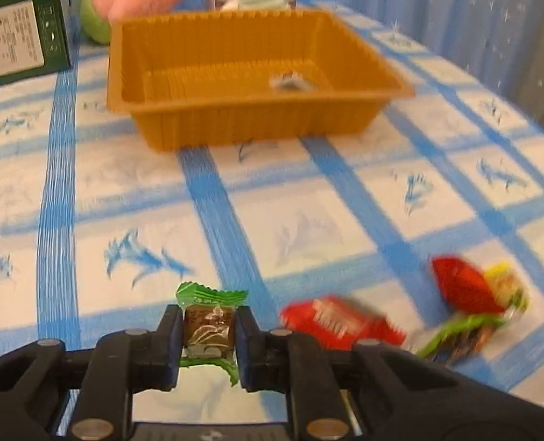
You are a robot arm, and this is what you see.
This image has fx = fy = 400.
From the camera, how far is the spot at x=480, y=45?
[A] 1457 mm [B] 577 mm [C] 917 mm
[C]

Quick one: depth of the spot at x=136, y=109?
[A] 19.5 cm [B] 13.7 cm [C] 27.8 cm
[C]

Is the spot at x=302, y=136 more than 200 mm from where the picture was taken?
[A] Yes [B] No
[A]

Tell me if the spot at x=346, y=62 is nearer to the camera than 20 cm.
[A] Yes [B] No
[B]

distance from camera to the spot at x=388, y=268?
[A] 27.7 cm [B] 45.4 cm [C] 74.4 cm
[A]

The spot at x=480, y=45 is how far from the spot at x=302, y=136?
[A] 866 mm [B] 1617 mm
[A]

